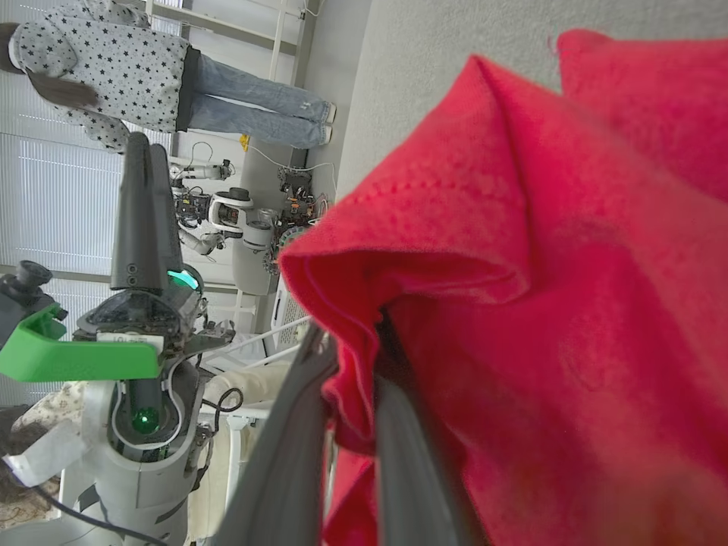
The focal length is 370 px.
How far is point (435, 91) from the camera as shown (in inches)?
10.97

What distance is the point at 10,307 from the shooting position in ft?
0.669

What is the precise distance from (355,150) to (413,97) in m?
0.133

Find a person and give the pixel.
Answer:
[158,76]

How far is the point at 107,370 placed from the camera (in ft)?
0.596

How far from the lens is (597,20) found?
161 millimetres

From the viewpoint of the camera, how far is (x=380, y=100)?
381mm

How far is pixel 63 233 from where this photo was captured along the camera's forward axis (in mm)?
2368

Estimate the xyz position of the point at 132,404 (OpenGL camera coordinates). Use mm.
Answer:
(-143, -81, -219)

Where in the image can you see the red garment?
[574,304]

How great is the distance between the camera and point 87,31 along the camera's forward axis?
118.1 cm

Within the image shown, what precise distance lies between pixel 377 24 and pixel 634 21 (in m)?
0.343

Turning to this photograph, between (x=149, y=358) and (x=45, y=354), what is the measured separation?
4.9 centimetres

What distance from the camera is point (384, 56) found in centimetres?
38.4

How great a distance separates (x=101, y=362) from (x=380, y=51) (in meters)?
0.388

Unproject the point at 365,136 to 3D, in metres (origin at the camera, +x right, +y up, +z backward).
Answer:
(0.002, 0.148, -0.405)
